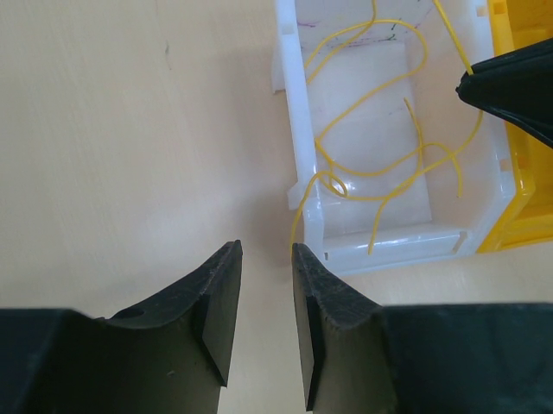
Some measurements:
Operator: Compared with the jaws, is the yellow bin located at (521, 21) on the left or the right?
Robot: right
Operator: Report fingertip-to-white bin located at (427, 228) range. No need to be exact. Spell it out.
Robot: one hundred forty-two millimetres
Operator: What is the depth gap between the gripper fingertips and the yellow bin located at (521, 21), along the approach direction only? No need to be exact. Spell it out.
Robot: two hundred seven millimetres
